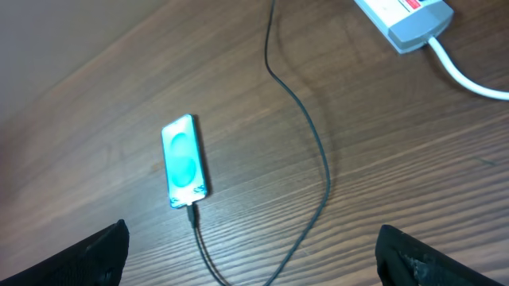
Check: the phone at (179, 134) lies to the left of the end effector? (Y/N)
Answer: Y
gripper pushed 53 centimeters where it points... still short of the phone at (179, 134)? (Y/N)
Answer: N
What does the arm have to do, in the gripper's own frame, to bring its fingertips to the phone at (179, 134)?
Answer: left: 12.3 centimeters; down: 9.5 centimeters; forward: 32.3 centimeters
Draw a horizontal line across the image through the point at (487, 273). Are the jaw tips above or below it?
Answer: above
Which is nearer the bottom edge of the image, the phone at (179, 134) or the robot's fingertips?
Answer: the robot's fingertips
